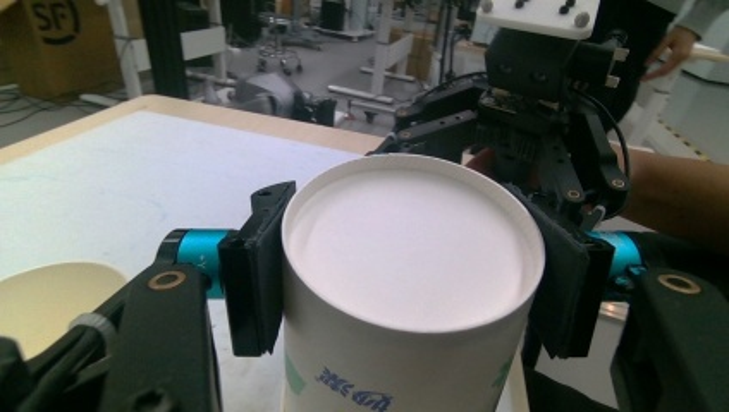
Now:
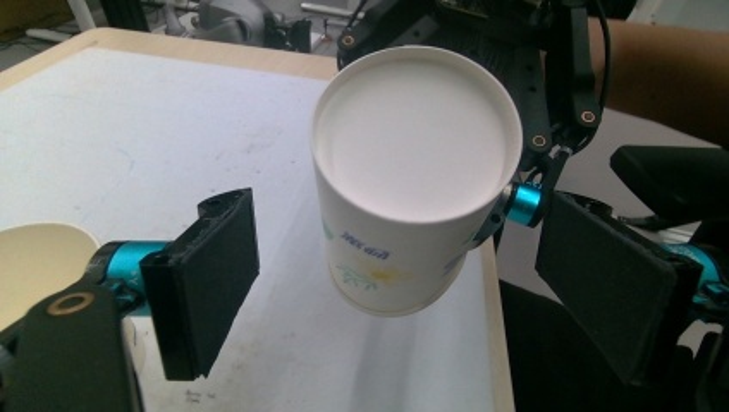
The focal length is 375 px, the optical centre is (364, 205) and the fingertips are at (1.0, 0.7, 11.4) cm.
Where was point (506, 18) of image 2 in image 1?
[531, 114]
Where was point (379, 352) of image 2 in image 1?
out of view
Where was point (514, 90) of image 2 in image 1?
[545, 163]
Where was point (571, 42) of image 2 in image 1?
[591, 133]
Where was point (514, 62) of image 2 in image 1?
[542, 144]
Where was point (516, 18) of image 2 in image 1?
[540, 115]
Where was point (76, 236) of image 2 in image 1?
[107, 274]
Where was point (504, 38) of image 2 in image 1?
[531, 129]
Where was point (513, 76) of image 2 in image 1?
[543, 153]
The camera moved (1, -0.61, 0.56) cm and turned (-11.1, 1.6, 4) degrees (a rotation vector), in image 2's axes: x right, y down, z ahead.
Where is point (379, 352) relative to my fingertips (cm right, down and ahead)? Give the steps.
Match in image 1: out of view, so can't triangulate
Depth ≈ 22.4 cm
Right of the camera = (x - centre x) · depth / focal length = (379 - 364) · 22.4 / 375 = 0.9 cm
Down from the camera = (y - centre y) · depth / focal length = (352 - 205) · 22.4 / 375 = 8.8 cm
From the fingertips = (right, down, depth) - fingertips = (0.9, 8.8, 22.4) - (1.0, 0.7, 11.4) = (-0.1, 8.1, 11.0) cm
Is that point where the fingertips would close? no
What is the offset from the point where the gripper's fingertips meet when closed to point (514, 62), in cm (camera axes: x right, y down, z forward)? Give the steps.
Match in image 1: (542, 144)
Lens distortion: small
Without the rotation = (542, 144) rotated by (11.1, -1.6, -4) degrees = (531, 55)
Disparity in x = 531 - 514 = 17 px
Pixels from centre = 531 - 364 = 167 px
Depth = (focal length · move right - pixels from centre · move ahead) / disparity = (375 · 1 - 167 · 0.56) / 17 = (375 - 93.52) / 17 = 281.48 / 17 = 16.6 cm
Right of the camera = (x - centre x) · depth / focal length = (514 - 364) · 16.6 / 375 = 6.6 cm
Down from the camera = (y - centre y) · depth / focal length = (62 - 205) · 16.6 / 375 = -6.3 cm
From the fingertips = (right, down, depth) - fingertips = (6.6, -6.3, 16.6) - (1.0, 0.7, 11.4) = (5.6, -7.0, 5.2) cm
Is that point where the fingertips would close? no
